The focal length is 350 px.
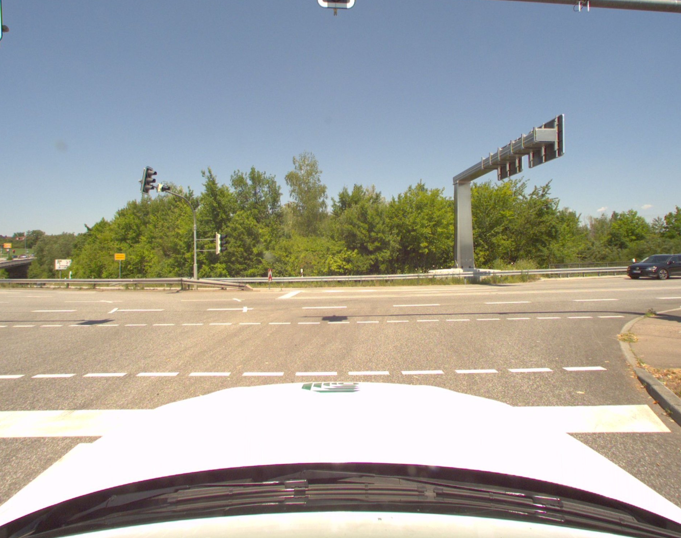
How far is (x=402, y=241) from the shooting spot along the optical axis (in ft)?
93.0

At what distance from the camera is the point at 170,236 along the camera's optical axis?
34.1 meters

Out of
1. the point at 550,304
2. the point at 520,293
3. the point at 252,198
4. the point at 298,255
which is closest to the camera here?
the point at 550,304

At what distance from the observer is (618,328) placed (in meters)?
6.94

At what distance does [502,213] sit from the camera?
31.4 meters

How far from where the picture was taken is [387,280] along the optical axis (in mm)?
27503

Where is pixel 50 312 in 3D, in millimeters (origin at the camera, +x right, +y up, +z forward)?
(-9471, -1392, 11129)

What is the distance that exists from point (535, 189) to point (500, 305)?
24835mm

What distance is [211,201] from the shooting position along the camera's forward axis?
95.3 ft

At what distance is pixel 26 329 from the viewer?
25.9 feet

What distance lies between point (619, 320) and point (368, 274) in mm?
19983

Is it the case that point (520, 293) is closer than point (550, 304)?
No

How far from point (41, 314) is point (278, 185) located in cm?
2561

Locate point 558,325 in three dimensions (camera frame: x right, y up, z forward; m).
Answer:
(4.42, -1.11, 7.40)

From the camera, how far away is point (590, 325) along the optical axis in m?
7.35

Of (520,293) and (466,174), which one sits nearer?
(520,293)

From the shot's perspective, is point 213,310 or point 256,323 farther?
point 213,310

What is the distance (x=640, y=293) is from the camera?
46.0ft

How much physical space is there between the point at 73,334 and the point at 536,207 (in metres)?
33.3

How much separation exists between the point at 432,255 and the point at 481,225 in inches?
238

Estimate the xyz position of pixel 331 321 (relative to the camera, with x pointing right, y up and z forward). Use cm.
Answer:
(-23, -123, 843)

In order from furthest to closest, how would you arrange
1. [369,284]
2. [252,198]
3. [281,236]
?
[252,198] > [281,236] > [369,284]

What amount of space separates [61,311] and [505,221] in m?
29.9
